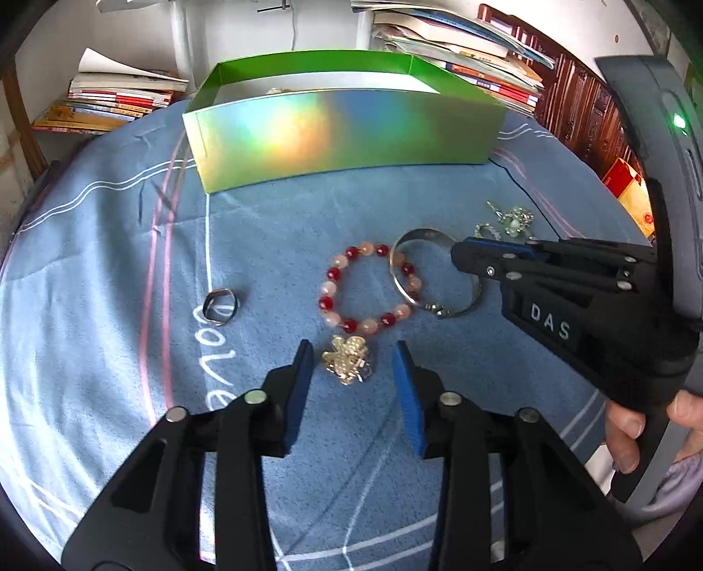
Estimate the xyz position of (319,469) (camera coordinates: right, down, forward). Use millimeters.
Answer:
(-14, 85, 98)

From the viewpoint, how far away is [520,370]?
13.0cm

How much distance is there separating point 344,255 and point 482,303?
91 millimetres

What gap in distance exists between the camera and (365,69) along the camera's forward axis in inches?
11.63

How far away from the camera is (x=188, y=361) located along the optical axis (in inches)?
4.69

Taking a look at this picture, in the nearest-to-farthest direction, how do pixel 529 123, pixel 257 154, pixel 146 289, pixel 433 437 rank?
pixel 433 437 → pixel 146 289 → pixel 257 154 → pixel 529 123

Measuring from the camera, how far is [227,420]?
6.3 centimetres

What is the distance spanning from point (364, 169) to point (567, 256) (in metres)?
0.170

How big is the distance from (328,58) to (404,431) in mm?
399

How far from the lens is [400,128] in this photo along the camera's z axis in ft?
0.621

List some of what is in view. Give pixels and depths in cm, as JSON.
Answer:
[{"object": "gold brooch", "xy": [348, 360], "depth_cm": 12.2}]

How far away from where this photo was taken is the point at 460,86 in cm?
23.5

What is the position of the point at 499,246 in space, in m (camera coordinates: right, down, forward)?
(0.082, -0.018, 0.133)

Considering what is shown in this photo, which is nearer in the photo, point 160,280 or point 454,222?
point 160,280

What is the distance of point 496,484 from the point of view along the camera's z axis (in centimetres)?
9.3

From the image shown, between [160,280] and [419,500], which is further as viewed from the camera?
[160,280]

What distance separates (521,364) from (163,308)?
217mm

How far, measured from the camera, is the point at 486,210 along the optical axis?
0.672ft
